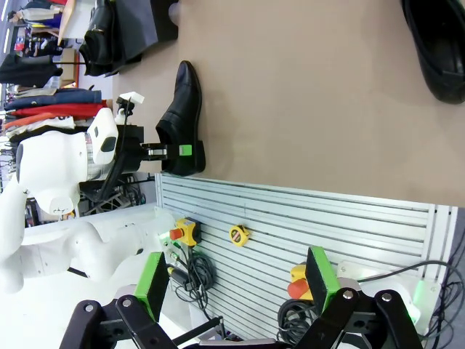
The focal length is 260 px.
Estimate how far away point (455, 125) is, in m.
0.25
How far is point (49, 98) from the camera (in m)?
1.37
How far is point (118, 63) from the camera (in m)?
0.78
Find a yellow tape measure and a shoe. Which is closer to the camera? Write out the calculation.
Yellow tape measure: pixel (240, 234), depth ≈ 73.9 cm
Shoe: pixel (176, 127), depth ≈ 55.6 cm
Comparison: 55.6 < 73.9
Answer: shoe
